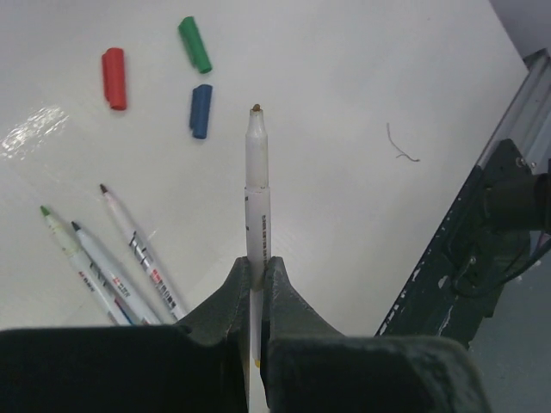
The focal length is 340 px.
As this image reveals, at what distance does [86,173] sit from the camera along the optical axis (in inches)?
8.74

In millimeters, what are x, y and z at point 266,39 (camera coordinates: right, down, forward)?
(-12, -151, 295)

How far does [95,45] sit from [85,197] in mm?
107

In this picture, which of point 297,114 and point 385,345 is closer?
point 385,345

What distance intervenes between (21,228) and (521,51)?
0.68 metres

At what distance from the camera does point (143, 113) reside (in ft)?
0.80

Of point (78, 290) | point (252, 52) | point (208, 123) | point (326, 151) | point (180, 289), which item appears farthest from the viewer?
point (326, 151)

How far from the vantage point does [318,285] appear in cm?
29.8

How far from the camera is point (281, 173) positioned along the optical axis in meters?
0.29

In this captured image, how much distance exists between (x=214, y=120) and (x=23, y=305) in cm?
17.8

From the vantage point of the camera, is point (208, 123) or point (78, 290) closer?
point (78, 290)

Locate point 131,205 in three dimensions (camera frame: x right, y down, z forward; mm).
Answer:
(-104, -3, 233)

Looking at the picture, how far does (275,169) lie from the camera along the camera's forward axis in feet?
0.95

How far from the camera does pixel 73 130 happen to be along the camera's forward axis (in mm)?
221

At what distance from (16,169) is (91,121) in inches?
2.12

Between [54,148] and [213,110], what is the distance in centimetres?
11.4

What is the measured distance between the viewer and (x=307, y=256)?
0.29 meters

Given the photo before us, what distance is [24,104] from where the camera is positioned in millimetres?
210

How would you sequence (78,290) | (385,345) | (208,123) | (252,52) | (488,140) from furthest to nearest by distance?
(488,140), (252,52), (208,123), (78,290), (385,345)

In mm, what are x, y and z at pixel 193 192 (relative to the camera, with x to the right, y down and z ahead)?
(-66, -13, 254)

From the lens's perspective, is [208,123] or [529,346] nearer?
[208,123]

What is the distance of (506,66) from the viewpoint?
1.551 feet

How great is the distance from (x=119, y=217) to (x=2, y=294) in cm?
7.8
